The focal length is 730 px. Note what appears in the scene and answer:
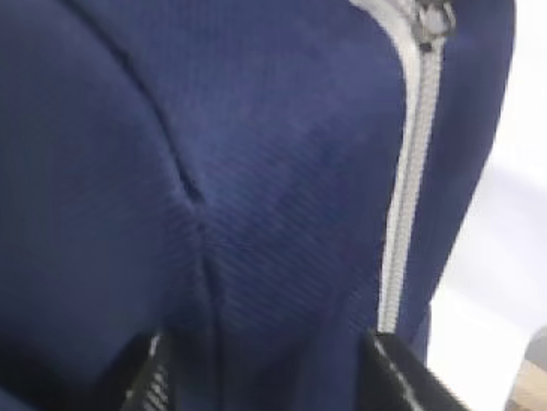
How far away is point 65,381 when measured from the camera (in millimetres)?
140

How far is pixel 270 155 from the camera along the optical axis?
10.5 cm

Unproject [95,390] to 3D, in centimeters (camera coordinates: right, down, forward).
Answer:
(-2.3, 2.4, 9.7)

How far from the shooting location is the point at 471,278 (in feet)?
1.341

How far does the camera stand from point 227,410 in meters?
0.118

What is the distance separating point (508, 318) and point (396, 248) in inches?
11.36

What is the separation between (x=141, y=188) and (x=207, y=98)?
0.016 m

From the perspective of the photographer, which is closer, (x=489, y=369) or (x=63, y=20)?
(x=63, y=20)

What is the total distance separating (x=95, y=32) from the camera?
10.1 cm

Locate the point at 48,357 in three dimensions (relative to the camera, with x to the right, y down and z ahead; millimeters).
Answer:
(-42, 29, 139)

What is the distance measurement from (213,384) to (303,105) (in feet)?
0.148

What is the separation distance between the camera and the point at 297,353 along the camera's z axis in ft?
0.397

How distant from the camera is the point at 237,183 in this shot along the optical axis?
102mm

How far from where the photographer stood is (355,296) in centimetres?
12.8

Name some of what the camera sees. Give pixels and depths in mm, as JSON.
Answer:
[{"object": "bag", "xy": [225, 81], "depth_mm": 104}]

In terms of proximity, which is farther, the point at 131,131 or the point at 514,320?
the point at 514,320

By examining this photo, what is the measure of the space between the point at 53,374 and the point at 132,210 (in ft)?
0.169
